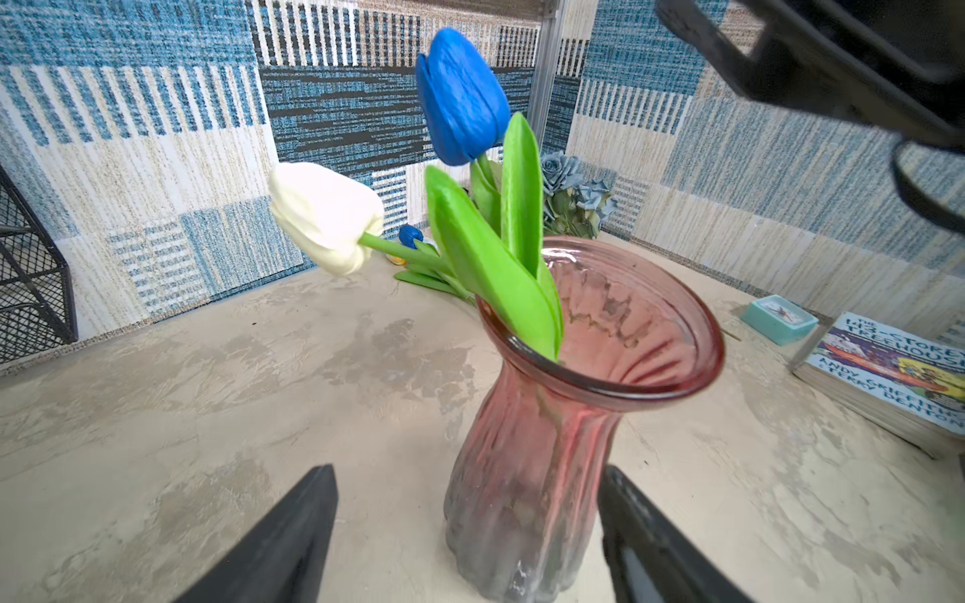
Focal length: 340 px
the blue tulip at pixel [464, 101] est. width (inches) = 1.2
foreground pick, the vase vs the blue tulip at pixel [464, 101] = blue tulip
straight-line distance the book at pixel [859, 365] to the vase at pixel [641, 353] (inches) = 19.0
